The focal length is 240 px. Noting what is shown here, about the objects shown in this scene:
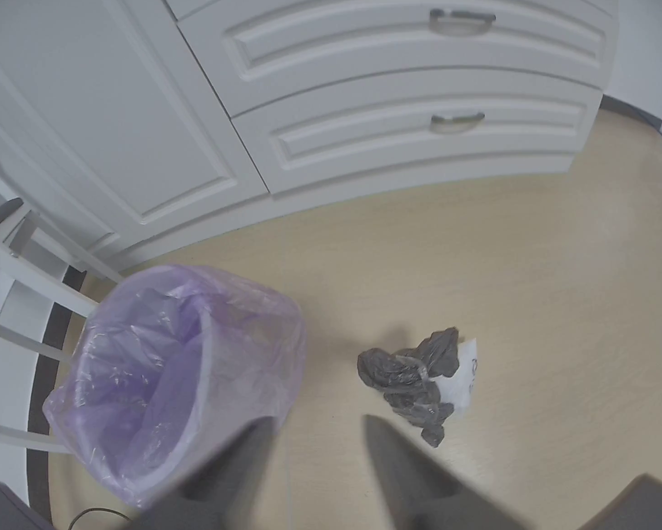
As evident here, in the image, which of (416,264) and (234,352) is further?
(416,264)

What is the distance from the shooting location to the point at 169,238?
580 millimetres

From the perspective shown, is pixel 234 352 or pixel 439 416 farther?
pixel 439 416

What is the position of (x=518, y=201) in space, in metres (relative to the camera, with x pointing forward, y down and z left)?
(0.466, -0.159, -0.433)

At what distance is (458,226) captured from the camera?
0.46 metres

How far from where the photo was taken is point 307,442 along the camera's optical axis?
29.6 centimetres

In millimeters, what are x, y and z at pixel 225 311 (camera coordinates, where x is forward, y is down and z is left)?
(157, 32, 76)

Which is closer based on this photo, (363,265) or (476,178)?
(363,265)

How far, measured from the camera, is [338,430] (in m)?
0.30

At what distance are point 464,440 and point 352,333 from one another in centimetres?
24.2

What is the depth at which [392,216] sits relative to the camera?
50.8 cm

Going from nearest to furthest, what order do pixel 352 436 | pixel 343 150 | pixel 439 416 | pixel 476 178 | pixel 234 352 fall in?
pixel 234 352 → pixel 439 416 → pixel 352 436 → pixel 343 150 → pixel 476 178

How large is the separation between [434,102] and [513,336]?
0.42 meters

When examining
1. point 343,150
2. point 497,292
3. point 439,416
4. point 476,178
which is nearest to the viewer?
point 439,416

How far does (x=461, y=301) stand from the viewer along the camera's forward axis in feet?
1.23

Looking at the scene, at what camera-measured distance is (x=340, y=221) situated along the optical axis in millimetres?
531

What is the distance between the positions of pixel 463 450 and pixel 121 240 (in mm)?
912

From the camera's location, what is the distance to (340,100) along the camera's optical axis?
0.36 metres

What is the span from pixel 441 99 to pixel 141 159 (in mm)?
576

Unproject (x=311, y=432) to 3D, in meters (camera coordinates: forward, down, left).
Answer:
(0.304, 0.255, 0.026)

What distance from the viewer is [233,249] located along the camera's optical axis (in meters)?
0.56

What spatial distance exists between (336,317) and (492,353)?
268 millimetres

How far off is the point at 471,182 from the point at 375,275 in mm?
347
